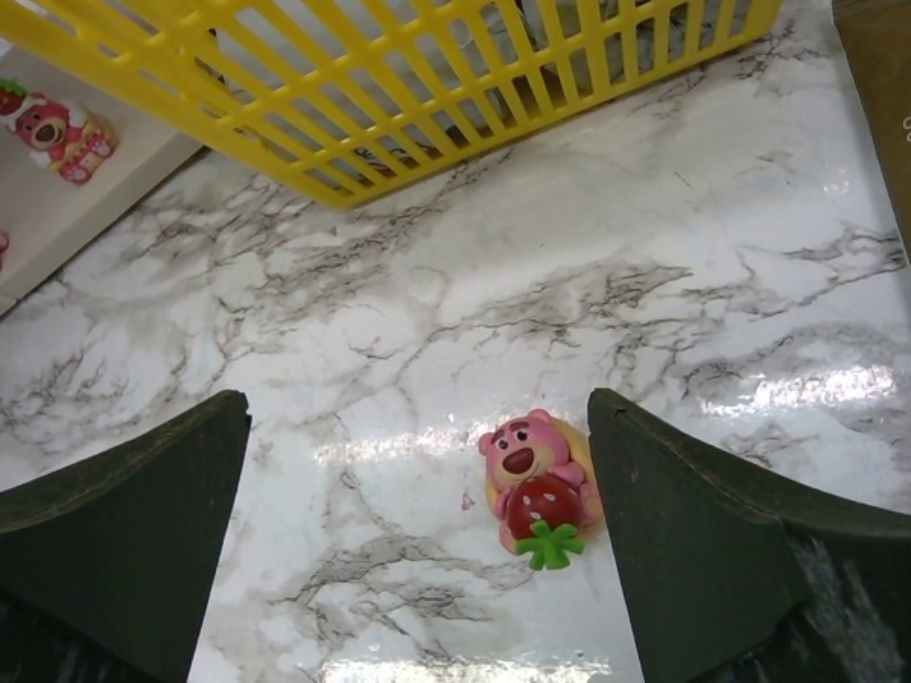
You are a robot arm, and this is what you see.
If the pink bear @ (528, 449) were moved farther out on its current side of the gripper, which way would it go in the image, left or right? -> Right
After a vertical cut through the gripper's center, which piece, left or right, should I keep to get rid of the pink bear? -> Left
